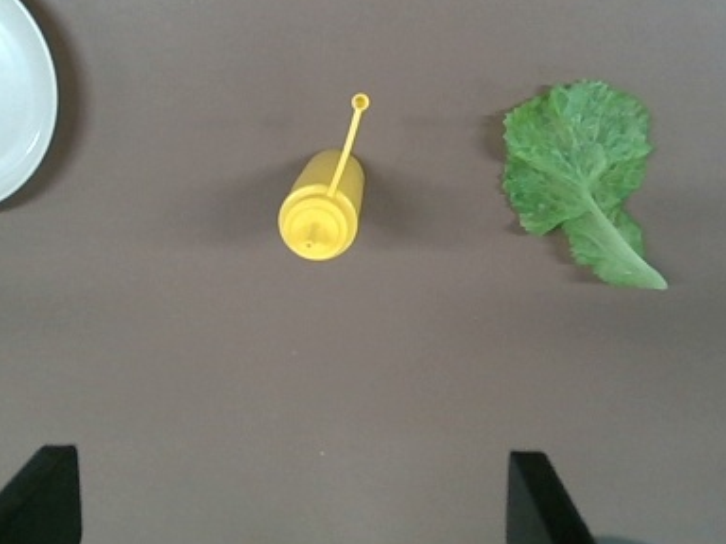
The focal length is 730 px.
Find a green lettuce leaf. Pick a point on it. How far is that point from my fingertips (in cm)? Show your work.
Where the fingertips would meet: at (300, 468), depth ≈ 16.4 cm
Green lettuce leaf: at (577, 140), depth ≈ 54.2 cm
Forward = object depth − fingertip depth = 54.2 − 16.4 = 37.8 cm
Right of the fingertips ≈ 18.0 cm
Down from the fingertips ≈ -10.5 cm
Straight-line distance = √(forward² + right² + down²) = √(37.8² + 18.0² + (-10.5)²) = 43.2 cm
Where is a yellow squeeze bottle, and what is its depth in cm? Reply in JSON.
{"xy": [320, 208], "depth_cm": 42.7}
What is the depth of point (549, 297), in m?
0.59
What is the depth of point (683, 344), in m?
0.60
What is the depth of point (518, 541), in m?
0.14
